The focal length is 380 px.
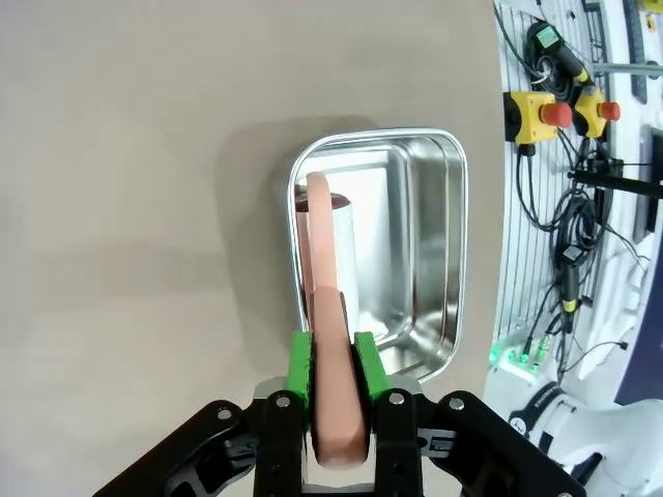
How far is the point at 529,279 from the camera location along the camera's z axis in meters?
0.654

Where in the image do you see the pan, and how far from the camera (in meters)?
(421, 237), 0.288 meters

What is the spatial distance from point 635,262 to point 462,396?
111.2 centimetres

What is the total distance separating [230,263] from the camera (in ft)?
0.790

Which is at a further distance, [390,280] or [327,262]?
[390,280]

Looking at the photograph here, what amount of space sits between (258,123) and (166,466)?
0.201m

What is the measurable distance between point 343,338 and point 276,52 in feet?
0.598

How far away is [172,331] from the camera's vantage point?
9.21 inches

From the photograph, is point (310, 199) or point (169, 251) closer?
point (310, 199)

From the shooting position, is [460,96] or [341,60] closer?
[341,60]

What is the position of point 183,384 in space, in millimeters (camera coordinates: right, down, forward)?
(-106, 94, 246)

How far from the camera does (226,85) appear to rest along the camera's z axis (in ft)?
0.684

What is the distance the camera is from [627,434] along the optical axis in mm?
396

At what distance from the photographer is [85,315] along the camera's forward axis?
0.666 feet

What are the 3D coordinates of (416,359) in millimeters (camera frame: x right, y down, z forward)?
(70, 86, 292)

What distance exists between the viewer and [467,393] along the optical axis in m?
0.103

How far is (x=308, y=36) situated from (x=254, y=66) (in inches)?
1.71

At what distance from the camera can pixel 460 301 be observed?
267mm
